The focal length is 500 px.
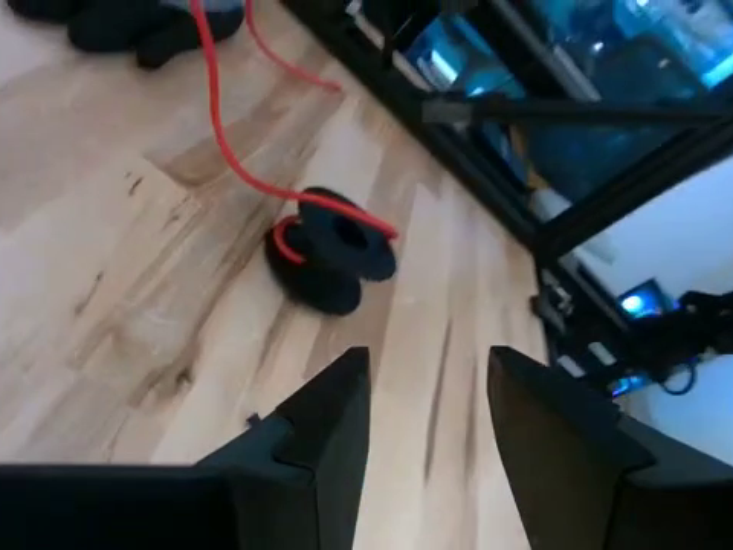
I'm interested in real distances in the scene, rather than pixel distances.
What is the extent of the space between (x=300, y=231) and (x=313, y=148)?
0.12 meters

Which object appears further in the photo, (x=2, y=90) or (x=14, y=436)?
(x=2, y=90)

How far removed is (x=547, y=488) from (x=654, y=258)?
3167 mm

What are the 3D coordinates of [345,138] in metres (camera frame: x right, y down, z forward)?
(-0.017, -0.114, 0.414)

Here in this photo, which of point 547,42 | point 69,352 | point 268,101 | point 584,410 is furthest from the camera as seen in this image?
point 547,42

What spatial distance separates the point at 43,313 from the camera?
0.18 meters

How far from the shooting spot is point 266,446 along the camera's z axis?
6.2cm

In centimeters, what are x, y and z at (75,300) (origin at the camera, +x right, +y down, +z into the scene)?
(-11.0, 1.0, 18.7)

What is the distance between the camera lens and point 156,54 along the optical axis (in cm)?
28.1

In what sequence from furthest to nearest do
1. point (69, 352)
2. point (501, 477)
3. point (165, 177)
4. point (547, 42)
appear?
1. point (547, 42)
2. point (501, 477)
3. point (165, 177)
4. point (69, 352)

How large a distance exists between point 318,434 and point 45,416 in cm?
13.9

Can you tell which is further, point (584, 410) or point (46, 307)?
point (46, 307)

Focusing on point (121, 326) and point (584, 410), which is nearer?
point (584, 410)

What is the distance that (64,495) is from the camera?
0.116 ft

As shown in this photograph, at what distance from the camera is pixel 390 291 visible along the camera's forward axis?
0.34 metres

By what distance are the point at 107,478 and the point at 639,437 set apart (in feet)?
0.20

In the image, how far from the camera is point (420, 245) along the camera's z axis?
15.93 inches

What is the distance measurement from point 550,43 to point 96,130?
2.571 ft

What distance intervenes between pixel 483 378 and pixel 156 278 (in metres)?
0.24

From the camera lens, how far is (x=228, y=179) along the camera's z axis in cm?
28.5

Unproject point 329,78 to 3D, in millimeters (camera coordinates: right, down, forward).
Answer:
(-34, -181, 456)

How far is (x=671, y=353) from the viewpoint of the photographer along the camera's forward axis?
63.8 centimetres

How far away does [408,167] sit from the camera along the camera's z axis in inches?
18.72
